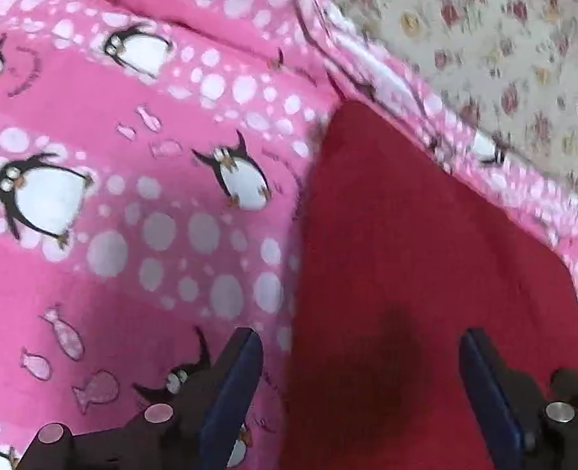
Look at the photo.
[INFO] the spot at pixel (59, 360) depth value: 0.136 meters
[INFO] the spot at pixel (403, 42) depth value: 0.301 meters
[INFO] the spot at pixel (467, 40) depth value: 0.316 meters
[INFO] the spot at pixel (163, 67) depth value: 0.260 meters
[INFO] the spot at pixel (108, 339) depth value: 0.151 meters
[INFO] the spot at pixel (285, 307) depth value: 0.206 meters
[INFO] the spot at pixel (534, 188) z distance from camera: 0.385 meters
